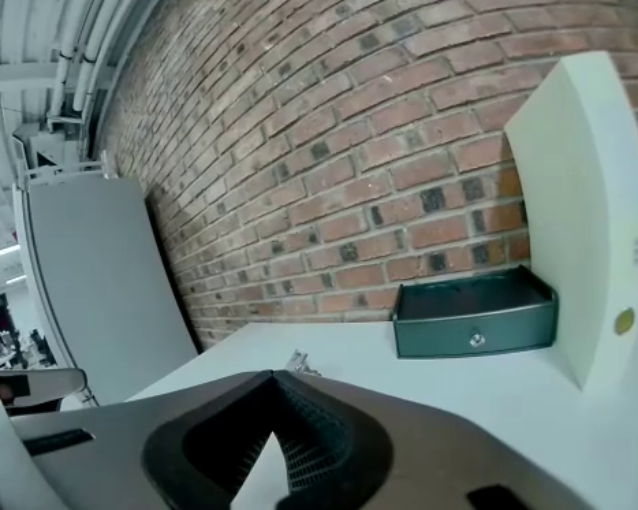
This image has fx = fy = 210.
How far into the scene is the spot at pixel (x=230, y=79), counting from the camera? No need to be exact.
Close to 19 in.
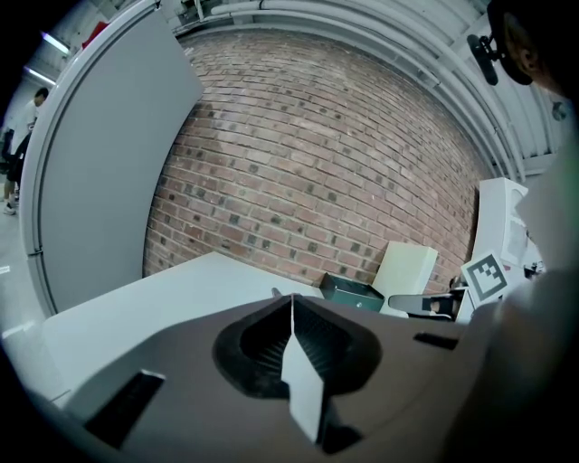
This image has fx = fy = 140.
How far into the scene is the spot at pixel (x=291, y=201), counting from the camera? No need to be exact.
Close to 22 in.
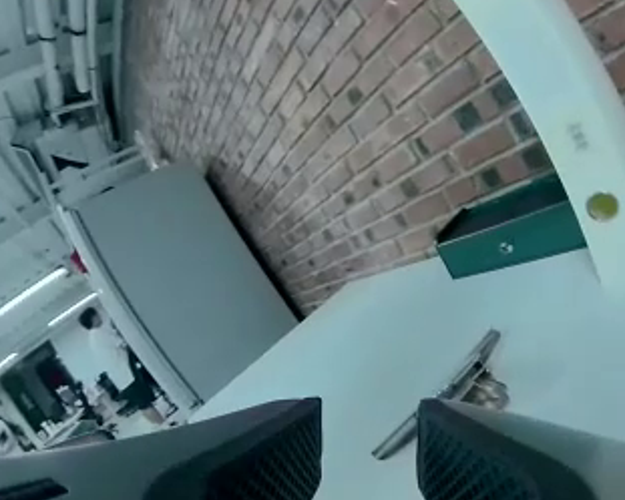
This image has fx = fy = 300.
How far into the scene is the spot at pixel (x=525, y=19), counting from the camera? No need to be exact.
Close to 6 in.
